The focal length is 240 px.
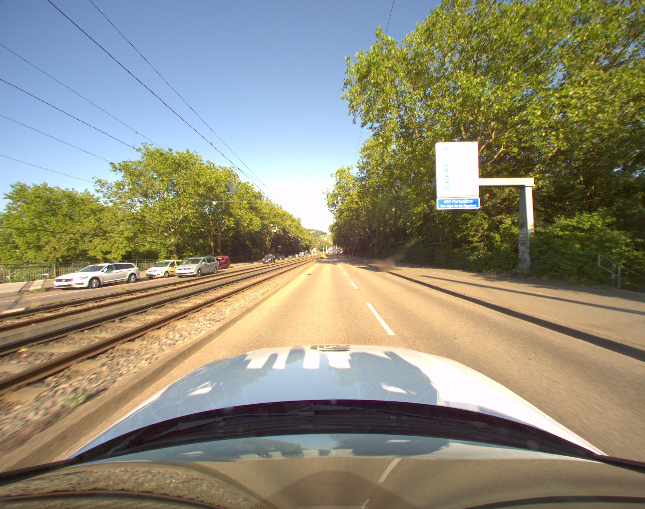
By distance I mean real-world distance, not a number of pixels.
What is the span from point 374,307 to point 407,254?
22798mm

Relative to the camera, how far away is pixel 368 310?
6.35 metres

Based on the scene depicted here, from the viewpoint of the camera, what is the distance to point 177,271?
73.0 feet

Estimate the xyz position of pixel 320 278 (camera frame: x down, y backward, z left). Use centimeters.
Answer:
(150, -1447, 40)

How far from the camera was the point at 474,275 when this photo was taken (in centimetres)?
1274

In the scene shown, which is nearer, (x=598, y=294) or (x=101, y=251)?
(x=598, y=294)

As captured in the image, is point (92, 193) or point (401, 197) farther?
point (92, 193)

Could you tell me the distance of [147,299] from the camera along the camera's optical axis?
7.50m

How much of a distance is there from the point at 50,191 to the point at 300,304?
6251 cm

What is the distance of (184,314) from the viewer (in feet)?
19.1

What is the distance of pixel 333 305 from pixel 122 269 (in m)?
17.1

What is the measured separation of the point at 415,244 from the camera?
89.7 ft

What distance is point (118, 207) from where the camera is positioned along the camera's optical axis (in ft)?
93.5

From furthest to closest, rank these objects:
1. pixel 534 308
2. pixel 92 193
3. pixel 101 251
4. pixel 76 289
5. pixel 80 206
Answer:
pixel 92 193
pixel 80 206
pixel 101 251
pixel 76 289
pixel 534 308

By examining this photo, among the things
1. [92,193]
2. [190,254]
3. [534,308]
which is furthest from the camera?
[92,193]

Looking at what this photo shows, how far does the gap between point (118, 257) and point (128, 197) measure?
28.1 feet

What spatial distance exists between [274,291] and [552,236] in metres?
11.6

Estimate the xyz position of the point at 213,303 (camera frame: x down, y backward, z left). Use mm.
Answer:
(1492, -7282, 3437)

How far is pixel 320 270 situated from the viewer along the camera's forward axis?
2146 centimetres

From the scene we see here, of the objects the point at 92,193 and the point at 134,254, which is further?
the point at 92,193

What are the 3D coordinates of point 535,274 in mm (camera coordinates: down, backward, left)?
(906, -10538, -9102)

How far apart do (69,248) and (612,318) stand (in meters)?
36.5

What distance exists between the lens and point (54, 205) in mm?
42313
